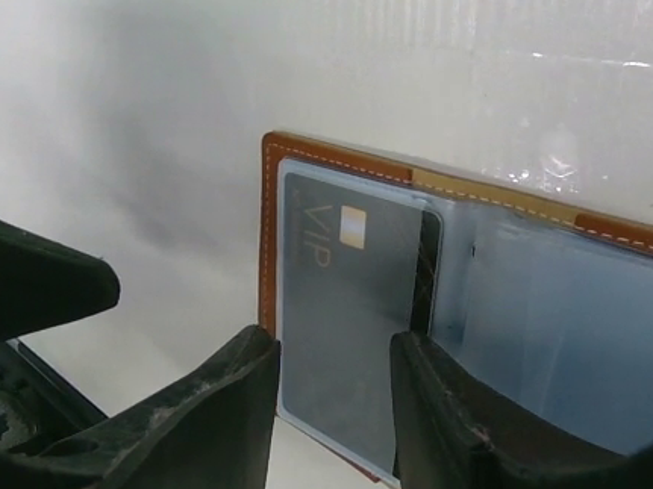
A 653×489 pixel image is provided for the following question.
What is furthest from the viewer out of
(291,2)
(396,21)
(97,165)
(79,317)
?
(97,165)

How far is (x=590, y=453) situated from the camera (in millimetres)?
71

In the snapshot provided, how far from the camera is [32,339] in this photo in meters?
0.40

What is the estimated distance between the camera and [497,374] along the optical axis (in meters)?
0.14

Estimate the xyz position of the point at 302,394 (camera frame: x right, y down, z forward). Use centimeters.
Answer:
(-0.8, 5.0, 19.8)

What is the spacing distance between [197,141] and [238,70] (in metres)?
0.04

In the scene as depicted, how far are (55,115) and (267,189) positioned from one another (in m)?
0.16

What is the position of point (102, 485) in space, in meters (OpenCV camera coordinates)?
(-0.018, 0.019, 0.047)

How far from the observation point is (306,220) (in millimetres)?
177

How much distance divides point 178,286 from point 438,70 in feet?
0.50

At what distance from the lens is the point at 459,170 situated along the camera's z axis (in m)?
0.15

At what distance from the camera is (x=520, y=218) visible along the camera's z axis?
13.4 cm

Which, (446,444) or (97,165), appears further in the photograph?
(97,165)

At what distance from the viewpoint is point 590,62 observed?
12.0 centimetres

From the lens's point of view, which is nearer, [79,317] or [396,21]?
[396,21]

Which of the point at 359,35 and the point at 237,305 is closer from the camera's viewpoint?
the point at 359,35

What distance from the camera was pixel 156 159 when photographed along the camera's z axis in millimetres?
239

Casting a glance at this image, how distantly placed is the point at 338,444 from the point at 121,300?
0.15 m

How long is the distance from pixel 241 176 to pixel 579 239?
0.386 ft

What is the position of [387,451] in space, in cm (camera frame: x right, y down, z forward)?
(1.8, 6.3, 17.7)

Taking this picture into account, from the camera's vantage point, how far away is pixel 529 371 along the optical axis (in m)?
0.14

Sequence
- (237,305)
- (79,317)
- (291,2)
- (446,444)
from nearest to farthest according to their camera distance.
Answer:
1. (446,444)
2. (291,2)
3. (79,317)
4. (237,305)

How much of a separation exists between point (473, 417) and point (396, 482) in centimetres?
10.4
